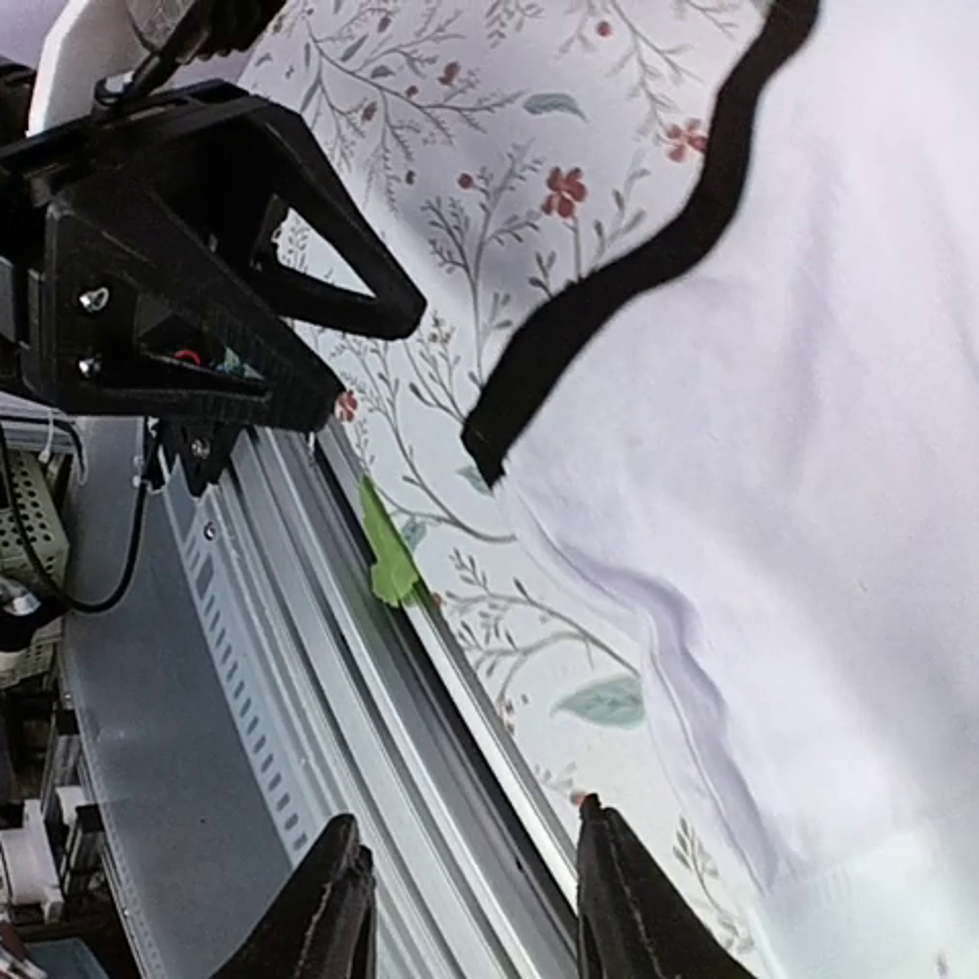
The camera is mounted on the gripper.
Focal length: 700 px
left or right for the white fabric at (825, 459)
Right.
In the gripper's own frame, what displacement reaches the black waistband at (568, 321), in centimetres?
2.5 cm to the right, 5.2 cm up, 10.7 cm forward.
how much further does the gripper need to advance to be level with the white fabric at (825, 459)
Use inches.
~2.6 in.
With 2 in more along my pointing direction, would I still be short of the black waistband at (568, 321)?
Yes.
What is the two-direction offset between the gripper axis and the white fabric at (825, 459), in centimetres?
7.8 cm to the right, 3.3 cm up.
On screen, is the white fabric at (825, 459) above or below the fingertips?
Above.
